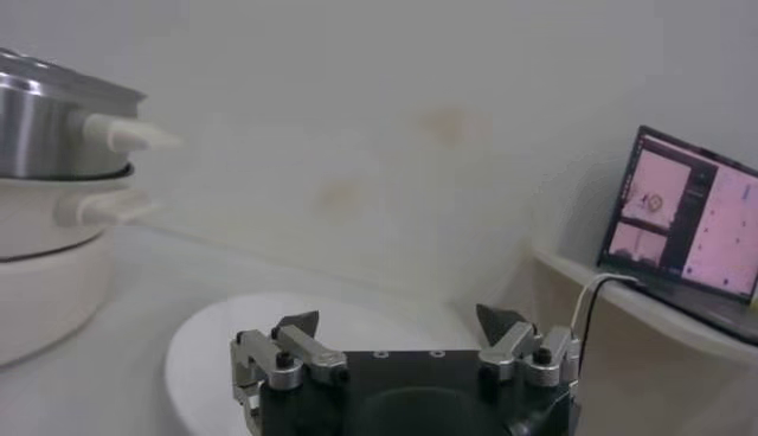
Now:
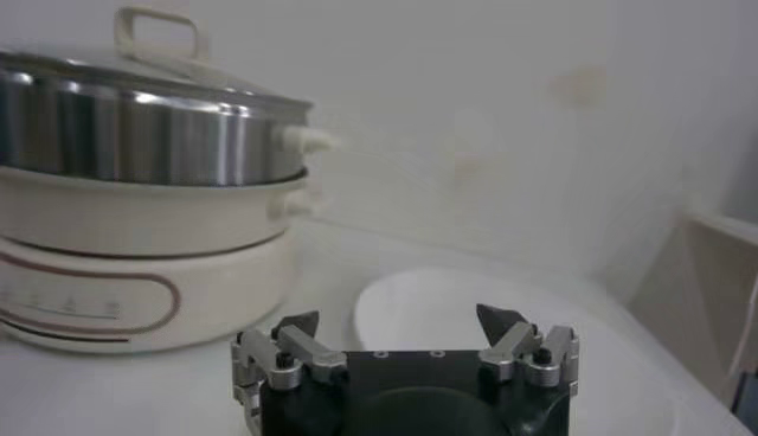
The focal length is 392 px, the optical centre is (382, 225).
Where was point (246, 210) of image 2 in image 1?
[24, 210]
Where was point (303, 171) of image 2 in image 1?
[127, 170]
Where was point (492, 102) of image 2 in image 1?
[368, 129]
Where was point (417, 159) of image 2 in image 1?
[289, 176]
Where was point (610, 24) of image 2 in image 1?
[477, 74]
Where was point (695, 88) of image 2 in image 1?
[541, 143]
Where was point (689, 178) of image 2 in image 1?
[534, 221]
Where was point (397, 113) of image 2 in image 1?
[271, 125]
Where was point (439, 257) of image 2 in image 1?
[302, 281]
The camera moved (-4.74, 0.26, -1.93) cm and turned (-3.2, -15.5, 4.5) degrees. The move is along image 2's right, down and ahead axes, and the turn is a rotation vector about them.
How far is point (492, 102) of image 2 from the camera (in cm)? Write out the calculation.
In image 1: (368, 129)
Lens distortion: small
Corrected for the turn = (368, 129) rotated by (3.2, 15.5, -4.5) degrees = (467, 100)
Parallax in x = 467 - 492 = -25 px
Pixels from centre = 467 - 382 = 85 px
Depth = (focal length × move right - pixels from centre × move ahead) / parallax = (392 × (-4.74) - 85 × (-1.93)) / (-25) = (-1858.08 - (-164.05)) / (-25) = -1694.03 / (-25) = 67.8 cm
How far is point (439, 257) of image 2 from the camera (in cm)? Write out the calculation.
In image 1: (302, 281)
Lens distortion: small
Corrected for the turn = (302, 281) rotated by (3.2, 15.5, -4.5) degrees = (413, 260)
Parallax in x = 413 - 439 = -26 px
Pixels from centre = 413 - 382 = 31 px
Depth = (focal length × move right - pixels from centre × move ahead) / parallax = (392 × (-4.74) - 31 × (-1.93)) / (-26) = (-1858.08 - (-59.83)) / (-26) = -1798.25 / (-26) = 69.2 cm
